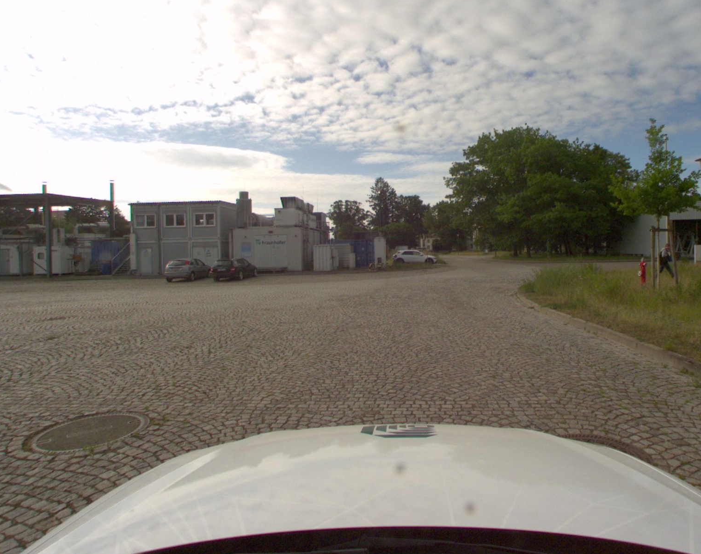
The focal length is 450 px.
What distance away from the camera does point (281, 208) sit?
36197 millimetres

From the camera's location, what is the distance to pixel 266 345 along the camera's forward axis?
7.80 m

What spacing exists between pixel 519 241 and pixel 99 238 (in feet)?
151

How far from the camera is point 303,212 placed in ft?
127

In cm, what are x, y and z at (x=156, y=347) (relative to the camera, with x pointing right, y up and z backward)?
(-316, -114, -784)

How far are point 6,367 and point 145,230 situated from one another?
3335 cm

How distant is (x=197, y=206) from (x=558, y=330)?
3336 centimetres

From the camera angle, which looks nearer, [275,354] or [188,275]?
[275,354]

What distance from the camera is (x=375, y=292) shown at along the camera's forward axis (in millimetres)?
17468

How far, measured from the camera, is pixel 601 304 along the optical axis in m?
10.5

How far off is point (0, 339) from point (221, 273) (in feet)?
66.3

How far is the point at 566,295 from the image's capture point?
40.2ft

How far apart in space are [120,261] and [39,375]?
38.5m

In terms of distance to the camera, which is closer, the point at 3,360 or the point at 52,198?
the point at 3,360

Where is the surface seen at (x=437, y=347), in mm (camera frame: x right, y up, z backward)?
(1421, -1112, -7165)

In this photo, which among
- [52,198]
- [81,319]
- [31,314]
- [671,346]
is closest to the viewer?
[671,346]

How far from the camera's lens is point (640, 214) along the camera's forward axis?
13463 mm

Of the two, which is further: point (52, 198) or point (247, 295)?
point (52, 198)

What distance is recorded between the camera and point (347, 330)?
359 inches

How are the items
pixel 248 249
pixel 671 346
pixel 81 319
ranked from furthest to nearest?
1. pixel 248 249
2. pixel 81 319
3. pixel 671 346

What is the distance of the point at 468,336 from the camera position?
316 inches

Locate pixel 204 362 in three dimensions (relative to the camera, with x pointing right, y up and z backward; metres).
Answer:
(-2.06, -1.20, -6.74)

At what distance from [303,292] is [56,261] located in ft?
112
